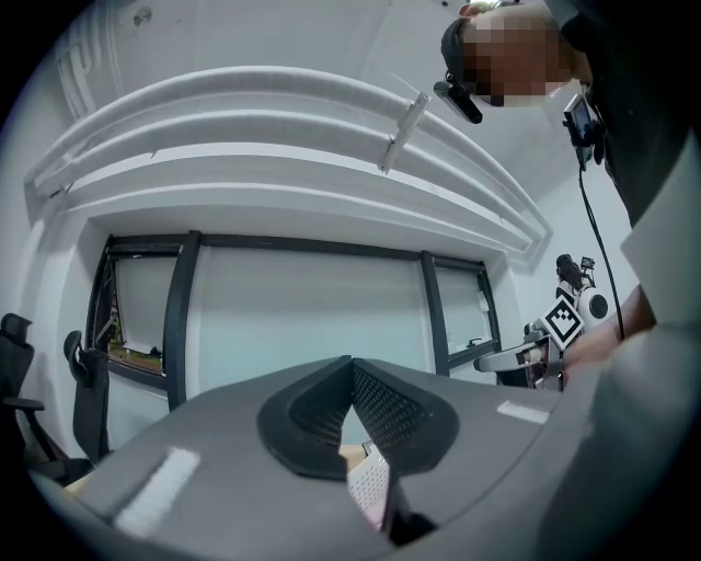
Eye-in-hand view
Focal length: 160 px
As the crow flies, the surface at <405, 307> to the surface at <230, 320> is 1.19 metres.
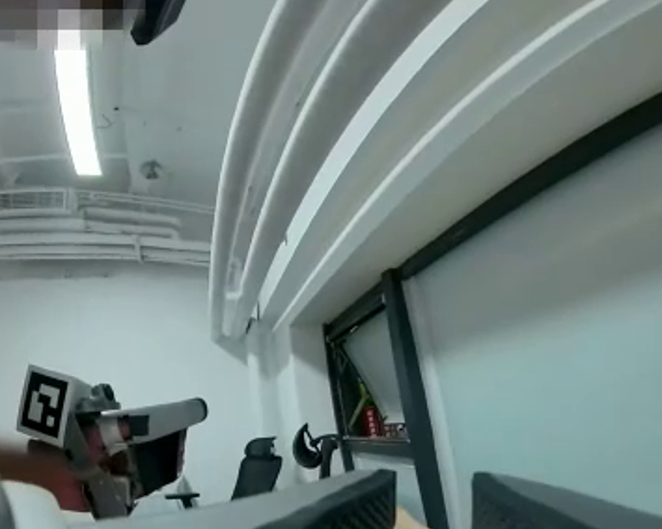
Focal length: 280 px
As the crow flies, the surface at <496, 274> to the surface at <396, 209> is 0.45 metres.
